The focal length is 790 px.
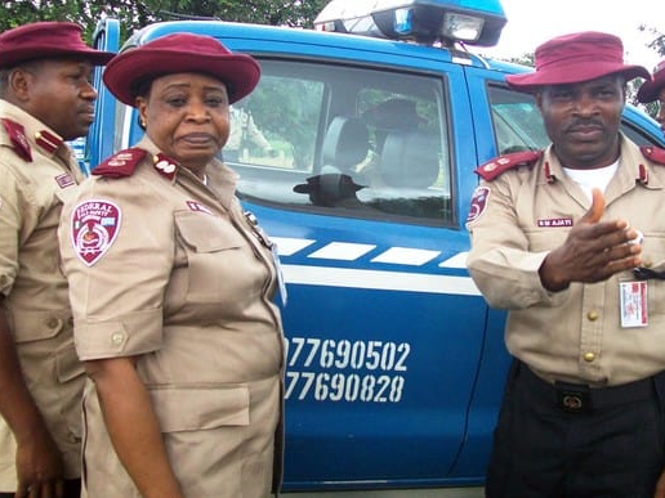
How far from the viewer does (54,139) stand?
78.0 inches

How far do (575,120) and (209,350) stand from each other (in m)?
1.08

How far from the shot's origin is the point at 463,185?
8.42 ft

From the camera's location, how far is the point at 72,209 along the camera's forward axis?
4.96ft

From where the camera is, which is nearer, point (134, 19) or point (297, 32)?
point (297, 32)

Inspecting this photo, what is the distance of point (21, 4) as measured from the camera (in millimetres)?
9431

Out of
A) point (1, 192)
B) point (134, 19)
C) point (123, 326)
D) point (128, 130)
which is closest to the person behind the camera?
point (123, 326)

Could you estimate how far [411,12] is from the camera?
2600 millimetres

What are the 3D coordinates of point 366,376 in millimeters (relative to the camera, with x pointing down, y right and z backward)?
(390, 105, -2406)

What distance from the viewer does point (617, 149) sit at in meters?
2.04

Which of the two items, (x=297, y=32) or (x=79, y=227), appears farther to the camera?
(x=297, y=32)

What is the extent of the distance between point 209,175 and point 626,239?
2.93 ft

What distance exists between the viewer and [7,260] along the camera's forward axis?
172 centimetres

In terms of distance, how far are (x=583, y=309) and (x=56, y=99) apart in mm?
1438

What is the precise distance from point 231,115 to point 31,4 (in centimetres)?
804

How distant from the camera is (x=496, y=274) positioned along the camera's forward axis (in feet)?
5.93

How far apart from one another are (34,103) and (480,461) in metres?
1.77

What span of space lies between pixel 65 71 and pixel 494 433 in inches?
62.5

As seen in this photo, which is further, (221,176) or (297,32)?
(297,32)

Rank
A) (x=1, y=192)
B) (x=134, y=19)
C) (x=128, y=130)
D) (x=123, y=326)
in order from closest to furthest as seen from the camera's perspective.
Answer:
(x=123, y=326) < (x=1, y=192) < (x=128, y=130) < (x=134, y=19)

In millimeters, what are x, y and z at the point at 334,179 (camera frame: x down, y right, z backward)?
(-221, 6, -2498)

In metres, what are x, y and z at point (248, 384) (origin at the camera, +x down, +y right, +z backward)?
(0.28, -0.17, -1.61)

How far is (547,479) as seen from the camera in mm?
1986
